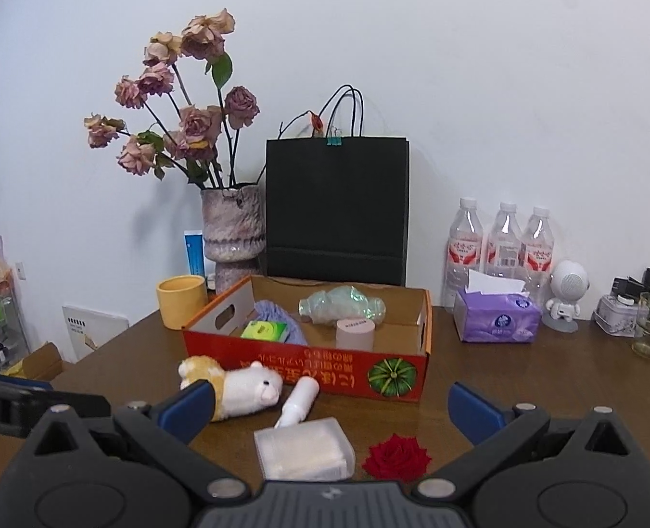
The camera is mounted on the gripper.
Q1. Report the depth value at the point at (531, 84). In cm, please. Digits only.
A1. 54.6

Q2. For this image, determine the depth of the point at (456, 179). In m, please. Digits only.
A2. 0.647

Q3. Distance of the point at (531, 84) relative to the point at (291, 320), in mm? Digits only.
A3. 644

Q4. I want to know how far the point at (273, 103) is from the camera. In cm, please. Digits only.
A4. 71.3

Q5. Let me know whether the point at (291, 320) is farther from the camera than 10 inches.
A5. yes

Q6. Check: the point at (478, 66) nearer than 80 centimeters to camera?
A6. yes

